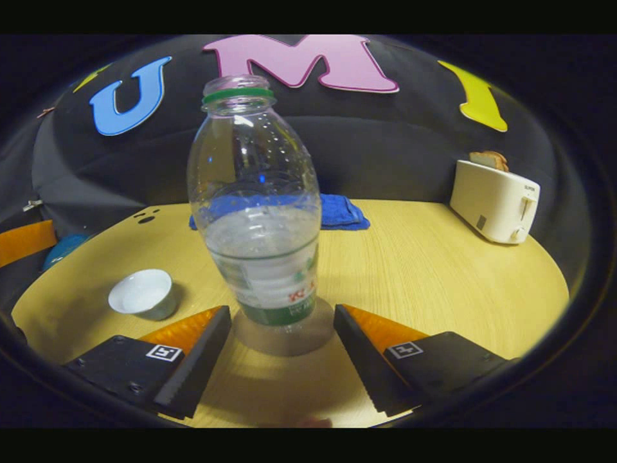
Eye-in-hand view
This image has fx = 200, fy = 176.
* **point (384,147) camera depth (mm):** 390
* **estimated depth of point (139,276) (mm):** 165
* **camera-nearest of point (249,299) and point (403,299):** point (249,299)
